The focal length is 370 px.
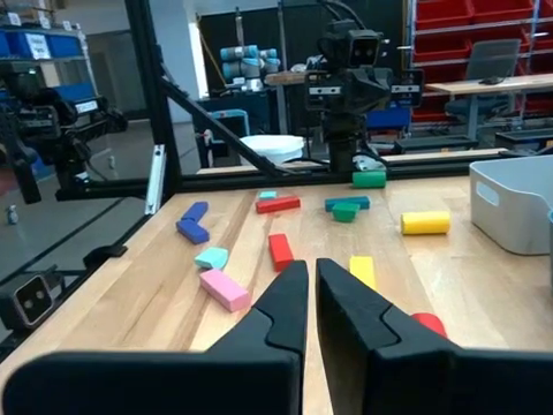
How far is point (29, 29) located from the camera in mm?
3195

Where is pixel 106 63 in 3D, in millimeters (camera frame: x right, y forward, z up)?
(-1861, 4037, 1569)

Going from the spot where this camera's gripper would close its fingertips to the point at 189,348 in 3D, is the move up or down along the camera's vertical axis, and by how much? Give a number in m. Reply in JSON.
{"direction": "down", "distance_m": 0.113}

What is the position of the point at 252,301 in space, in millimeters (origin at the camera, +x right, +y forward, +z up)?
(-26, 407, -103)

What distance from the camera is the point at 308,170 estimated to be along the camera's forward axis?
0.791 meters

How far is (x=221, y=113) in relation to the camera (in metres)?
2.582

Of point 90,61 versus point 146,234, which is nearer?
point 146,234

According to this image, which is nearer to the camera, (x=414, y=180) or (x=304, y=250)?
(x=304, y=250)

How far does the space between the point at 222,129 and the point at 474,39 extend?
173.45 inches

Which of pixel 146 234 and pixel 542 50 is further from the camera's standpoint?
pixel 542 50

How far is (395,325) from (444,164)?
2.483ft

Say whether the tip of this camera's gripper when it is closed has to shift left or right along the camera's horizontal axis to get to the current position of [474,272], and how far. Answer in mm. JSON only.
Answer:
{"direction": "right", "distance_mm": 212}

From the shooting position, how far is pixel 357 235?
20.82 inches

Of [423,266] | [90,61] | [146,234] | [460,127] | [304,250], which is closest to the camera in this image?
[423,266]

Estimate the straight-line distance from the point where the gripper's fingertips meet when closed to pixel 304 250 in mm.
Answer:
397

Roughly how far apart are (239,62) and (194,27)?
2.172 m

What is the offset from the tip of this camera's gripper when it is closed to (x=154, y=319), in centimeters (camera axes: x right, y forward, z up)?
(-13.8, 28.0, -10.0)

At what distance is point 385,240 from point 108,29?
4472 millimetres

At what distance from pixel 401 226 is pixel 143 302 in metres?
0.356

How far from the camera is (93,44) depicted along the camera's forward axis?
13.160 feet

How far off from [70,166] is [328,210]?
562 mm

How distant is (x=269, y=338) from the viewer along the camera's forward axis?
62 millimetres

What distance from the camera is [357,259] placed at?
1.441ft

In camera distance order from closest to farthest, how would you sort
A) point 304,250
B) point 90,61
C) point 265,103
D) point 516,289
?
point 516,289 < point 304,250 < point 265,103 < point 90,61

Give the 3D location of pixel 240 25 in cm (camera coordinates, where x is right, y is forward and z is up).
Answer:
(-42.9, 438.0, 214.2)

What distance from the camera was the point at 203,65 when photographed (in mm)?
4552

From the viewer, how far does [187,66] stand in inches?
176.74
